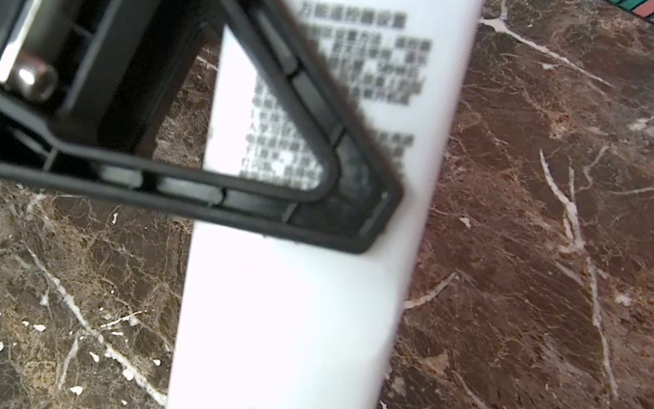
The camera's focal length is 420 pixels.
[INFO] the spot at pixel 486,304 camera depth: 12.1 inches
[INFO] the remote control at 304,330 depth from viewpoint: 3.5 inches
[INFO] the spot at pixel 466,283 observed depth: 12.4 inches
